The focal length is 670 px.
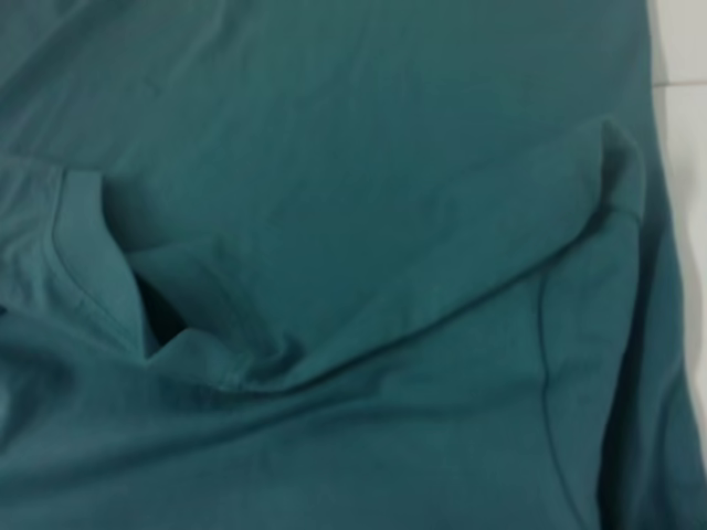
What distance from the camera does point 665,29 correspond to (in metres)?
0.329

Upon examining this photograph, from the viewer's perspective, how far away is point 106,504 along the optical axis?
0.867 feet

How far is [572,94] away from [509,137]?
0.126 feet

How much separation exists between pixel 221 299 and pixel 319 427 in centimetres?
8.4

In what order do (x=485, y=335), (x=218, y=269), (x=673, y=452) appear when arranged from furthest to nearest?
(x=218, y=269)
(x=485, y=335)
(x=673, y=452)

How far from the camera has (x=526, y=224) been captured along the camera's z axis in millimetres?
280

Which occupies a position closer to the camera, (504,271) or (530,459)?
(530,459)

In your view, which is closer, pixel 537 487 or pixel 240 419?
pixel 537 487

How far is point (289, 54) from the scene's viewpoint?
15.86 inches

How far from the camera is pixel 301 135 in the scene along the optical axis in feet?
1.172

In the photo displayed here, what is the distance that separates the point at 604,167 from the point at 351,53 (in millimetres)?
167

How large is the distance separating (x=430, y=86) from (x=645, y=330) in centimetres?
17.3

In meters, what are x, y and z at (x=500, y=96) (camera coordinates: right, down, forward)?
(0.070, -0.085, 0.332)

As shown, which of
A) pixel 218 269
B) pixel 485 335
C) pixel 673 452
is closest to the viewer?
pixel 673 452

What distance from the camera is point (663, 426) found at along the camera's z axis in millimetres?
226

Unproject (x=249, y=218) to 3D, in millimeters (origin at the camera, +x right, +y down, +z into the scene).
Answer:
(-55, -25, 332)

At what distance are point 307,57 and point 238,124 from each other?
0.060 meters

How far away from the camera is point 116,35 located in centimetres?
47.0

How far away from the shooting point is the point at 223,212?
0.339 m

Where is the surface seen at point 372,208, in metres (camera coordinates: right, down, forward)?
(0.006, -0.028, 0.313)

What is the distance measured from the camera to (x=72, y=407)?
0.293 metres

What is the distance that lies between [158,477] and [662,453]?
184 mm

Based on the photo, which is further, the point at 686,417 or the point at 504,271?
the point at 504,271
